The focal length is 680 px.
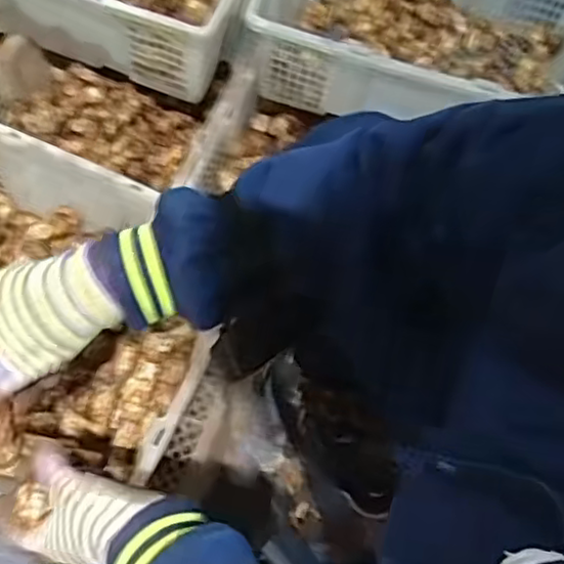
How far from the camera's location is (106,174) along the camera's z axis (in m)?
0.74

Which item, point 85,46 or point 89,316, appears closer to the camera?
point 89,316

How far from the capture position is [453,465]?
0.31 m

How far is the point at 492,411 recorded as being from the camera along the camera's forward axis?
332 millimetres

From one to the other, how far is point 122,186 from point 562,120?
1.624ft

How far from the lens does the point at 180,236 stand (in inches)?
16.57

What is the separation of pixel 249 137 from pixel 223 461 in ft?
1.57

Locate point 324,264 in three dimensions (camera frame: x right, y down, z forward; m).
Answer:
(0.026, -0.011, 0.429)

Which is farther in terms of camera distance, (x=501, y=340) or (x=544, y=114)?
(x=544, y=114)

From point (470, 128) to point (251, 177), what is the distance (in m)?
0.14

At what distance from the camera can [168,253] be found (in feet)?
1.40

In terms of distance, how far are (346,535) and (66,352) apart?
617mm

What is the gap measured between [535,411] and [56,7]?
865 mm

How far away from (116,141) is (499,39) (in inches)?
24.18

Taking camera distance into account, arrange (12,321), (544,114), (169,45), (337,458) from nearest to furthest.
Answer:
(544,114) → (12,321) → (337,458) → (169,45)

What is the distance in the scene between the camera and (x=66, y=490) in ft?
1.53

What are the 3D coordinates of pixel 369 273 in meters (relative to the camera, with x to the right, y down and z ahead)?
(0.053, -0.005, 0.430)

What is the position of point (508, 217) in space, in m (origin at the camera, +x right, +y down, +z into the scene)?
(0.112, -0.032, 0.352)

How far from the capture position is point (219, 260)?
42.4 centimetres

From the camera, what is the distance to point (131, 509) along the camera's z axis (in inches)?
18.14

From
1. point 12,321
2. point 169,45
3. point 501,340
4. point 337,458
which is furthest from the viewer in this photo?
point 169,45

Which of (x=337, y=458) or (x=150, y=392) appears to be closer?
(x=150, y=392)

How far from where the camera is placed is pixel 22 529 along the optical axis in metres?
0.50
